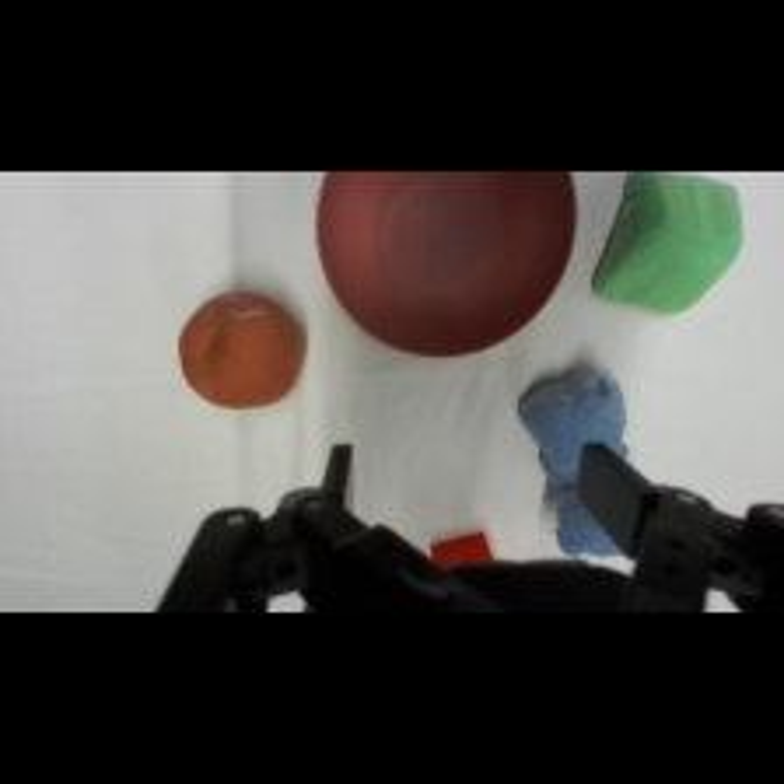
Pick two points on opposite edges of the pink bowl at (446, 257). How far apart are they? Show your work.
True size ≈ 17.0 cm
Edge pixels: (323, 264), (565, 264)
Size in pixels = 565 - 323 = 242 px
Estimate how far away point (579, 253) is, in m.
0.344
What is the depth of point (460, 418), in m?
0.386
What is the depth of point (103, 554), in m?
0.433
